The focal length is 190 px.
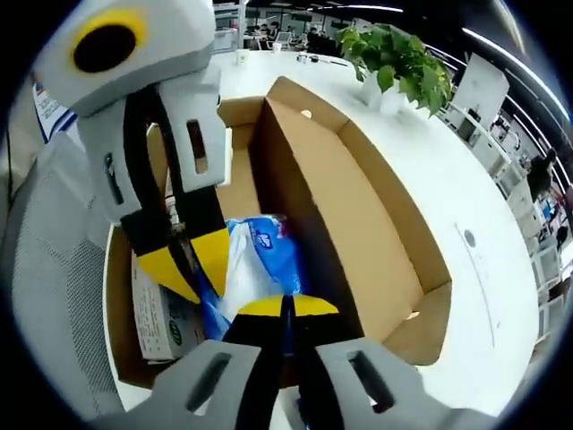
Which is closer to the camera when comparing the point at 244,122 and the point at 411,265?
the point at 411,265

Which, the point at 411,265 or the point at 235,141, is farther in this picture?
the point at 235,141

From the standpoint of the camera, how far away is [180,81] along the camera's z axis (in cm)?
6.3

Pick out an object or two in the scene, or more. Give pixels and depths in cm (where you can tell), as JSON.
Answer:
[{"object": "small white printed carton", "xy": [157, 322], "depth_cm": 8.9}, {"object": "grey mesh chair", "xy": [45, 269]}, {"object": "potted plant", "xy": [394, 54]}, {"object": "open cardboard shoe box", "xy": [376, 224], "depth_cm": 17.7}]

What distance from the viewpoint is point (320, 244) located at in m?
0.12

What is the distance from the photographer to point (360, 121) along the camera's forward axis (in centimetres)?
40.5

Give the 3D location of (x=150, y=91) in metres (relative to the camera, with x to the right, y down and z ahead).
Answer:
(-0.068, -0.060, 0.061)

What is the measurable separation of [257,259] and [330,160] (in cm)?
13.2

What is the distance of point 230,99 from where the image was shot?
8.32 inches

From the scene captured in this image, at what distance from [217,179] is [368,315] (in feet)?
0.36

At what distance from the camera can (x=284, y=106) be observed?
23.6cm

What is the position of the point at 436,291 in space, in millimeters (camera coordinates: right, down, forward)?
(162, 87, 144)

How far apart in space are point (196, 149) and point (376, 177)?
237mm

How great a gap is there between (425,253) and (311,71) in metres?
0.85

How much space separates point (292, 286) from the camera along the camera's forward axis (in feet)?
0.44

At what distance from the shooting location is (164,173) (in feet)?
0.68

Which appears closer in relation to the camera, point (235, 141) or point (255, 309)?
point (255, 309)

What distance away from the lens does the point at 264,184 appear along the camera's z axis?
0.786 ft
